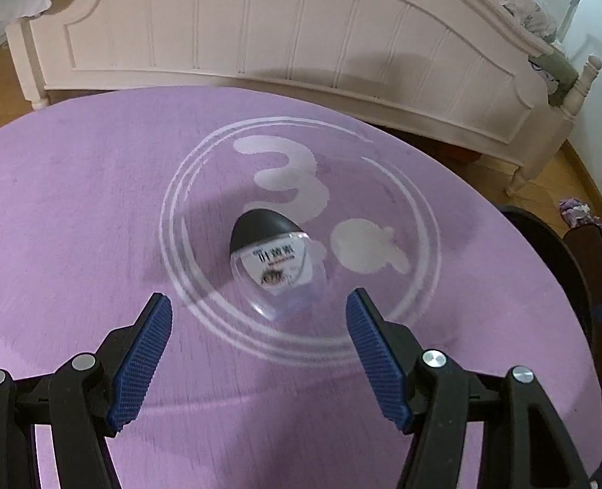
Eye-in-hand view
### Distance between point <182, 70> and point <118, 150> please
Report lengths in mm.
790

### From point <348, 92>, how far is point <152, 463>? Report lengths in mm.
941

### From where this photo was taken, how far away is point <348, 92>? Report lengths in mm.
858

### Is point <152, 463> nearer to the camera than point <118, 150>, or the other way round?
point <152, 463>

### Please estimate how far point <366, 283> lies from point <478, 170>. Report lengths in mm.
1308

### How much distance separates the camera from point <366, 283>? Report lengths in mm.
156

